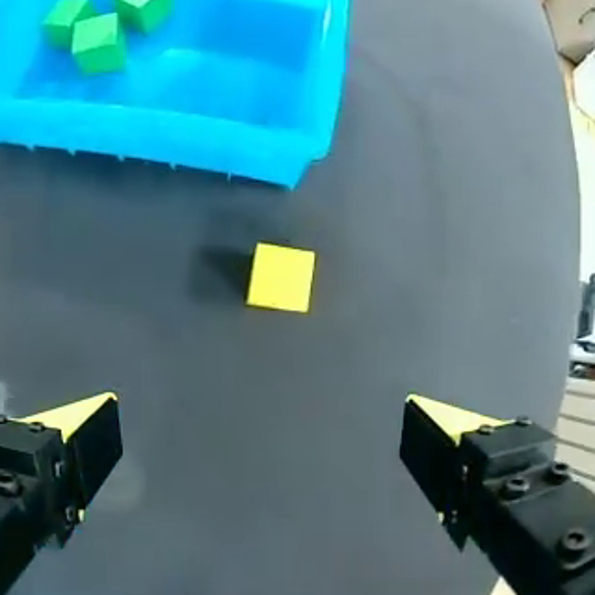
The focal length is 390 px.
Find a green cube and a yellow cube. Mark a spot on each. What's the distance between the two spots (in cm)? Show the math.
Green cube: pixel (99, 38), depth ≈ 20.4 cm
Yellow cube: pixel (281, 274), depth ≈ 19.8 cm
Gap across the image ≈ 18.5 cm
Depth gap = 20.4 - 19.8 = 0.6 cm
Distance = √(gap across the image² + depth gap²) = √(18.5² + 0.6²) = 18.5 cm
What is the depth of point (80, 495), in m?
0.075
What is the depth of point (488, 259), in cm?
24.0
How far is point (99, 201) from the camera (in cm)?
22.6
